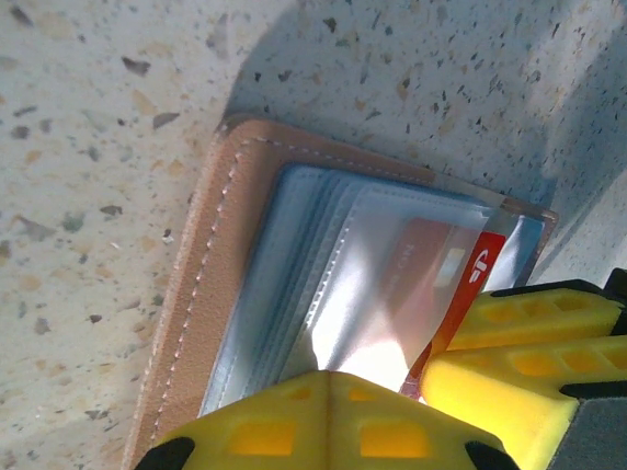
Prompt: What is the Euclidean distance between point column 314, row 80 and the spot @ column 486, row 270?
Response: 7.8 cm

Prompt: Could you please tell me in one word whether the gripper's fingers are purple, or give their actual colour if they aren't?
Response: Yellow

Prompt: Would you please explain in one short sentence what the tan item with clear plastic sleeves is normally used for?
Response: It is normally used to store and carry cards.

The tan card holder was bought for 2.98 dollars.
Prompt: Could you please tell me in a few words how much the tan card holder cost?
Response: 2.98 dollars

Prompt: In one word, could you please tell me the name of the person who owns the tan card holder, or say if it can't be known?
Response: Unknown

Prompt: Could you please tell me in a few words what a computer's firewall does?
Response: Filters network traffic

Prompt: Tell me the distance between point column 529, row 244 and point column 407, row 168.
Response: 8.9 cm

